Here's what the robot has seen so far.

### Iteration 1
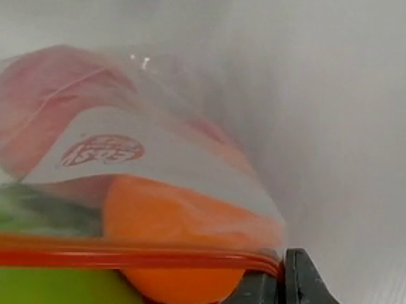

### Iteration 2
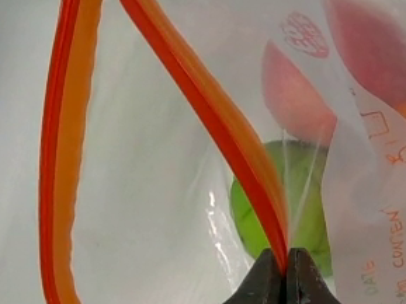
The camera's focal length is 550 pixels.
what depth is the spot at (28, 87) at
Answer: 47.4 cm
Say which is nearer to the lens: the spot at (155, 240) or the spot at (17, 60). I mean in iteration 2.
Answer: The spot at (155, 240)
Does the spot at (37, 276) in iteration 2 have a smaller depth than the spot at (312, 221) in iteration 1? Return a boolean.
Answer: False
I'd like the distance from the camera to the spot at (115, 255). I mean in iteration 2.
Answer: 41.2 cm
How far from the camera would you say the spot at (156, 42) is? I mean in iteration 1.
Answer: 41.0 cm
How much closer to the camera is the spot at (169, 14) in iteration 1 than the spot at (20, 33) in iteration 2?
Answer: 7.5 cm
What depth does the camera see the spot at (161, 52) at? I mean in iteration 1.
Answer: 40.8 cm
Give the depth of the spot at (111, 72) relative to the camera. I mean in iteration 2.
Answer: 43.1 cm
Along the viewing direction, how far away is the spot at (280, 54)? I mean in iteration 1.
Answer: 39.3 cm
